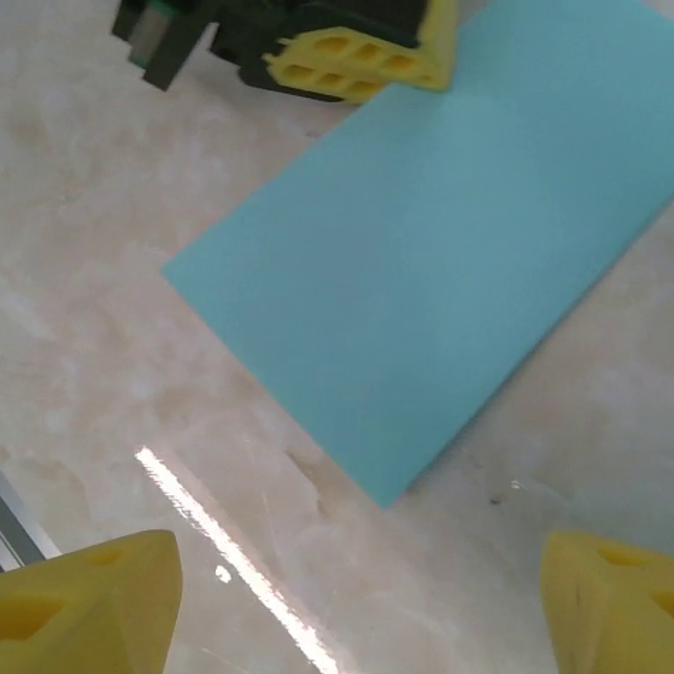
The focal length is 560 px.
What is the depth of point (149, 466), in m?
0.199
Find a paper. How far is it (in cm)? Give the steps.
Position in the image: (383, 283)
Opposite edges: (374, 100), (575, 300)
Apparent span = sqrt((575 - 374)^2 + (300 - 100)^2) = 284 px
Real span ≈ 9.4 cm
Distance from the camera = focal length * real span / apparent span = 560 * 9.4 / 284 = 18.5 cm
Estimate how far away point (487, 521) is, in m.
0.178
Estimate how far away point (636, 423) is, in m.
0.177
